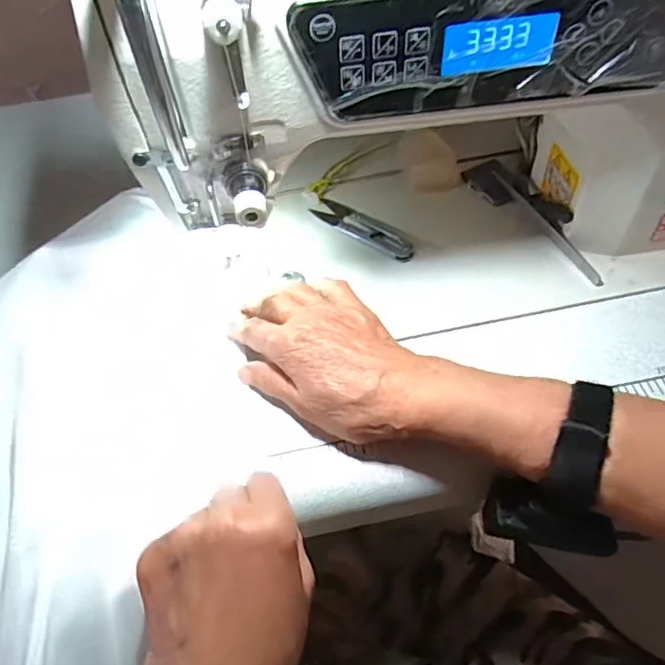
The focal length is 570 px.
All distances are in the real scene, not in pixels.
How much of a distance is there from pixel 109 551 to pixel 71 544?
1.9 centimetres

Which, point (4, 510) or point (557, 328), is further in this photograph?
point (557, 328)

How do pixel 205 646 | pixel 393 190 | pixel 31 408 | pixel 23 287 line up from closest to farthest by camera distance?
pixel 205 646
pixel 31 408
pixel 23 287
pixel 393 190

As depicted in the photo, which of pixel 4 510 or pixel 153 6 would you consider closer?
pixel 153 6

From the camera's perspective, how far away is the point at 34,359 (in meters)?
0.32

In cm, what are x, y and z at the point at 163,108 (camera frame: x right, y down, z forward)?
(-7.6, -10.1, 25.6)

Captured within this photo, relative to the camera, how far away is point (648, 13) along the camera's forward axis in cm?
27.4

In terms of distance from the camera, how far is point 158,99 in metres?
0.25

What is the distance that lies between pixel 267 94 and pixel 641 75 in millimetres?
196

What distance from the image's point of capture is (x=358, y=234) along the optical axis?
0.45 metres

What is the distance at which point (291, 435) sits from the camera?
1.167ft

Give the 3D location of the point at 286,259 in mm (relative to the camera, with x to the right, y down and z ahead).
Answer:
(-36, -58, 445)

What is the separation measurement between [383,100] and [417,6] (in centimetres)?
4.6

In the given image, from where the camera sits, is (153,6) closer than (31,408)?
Yes

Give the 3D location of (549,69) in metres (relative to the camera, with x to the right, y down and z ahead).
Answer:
(0.111, -0.135, 0.290)

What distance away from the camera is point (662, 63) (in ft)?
0.96

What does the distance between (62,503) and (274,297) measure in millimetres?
175

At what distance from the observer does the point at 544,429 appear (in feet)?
0.95

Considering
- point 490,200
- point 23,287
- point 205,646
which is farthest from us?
point 490,200

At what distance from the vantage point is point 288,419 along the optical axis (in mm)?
363

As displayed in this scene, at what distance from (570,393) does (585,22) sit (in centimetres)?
18.4

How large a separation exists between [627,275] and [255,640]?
13.56 inches

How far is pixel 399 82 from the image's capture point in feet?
0.93
